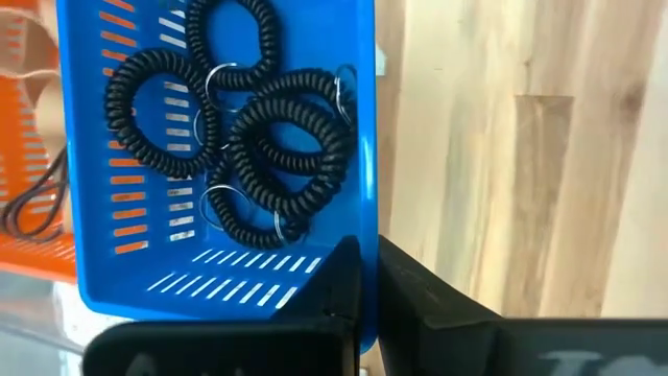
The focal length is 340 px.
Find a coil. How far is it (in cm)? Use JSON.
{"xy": [151, 62], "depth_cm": 14.2}
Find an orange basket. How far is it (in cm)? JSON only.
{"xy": [28, 259], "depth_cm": 17.8}
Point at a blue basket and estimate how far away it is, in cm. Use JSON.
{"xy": [165, 271], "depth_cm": 14.7}
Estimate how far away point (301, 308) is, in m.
0.06
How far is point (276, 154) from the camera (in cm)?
14.8
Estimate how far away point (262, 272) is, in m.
0.14
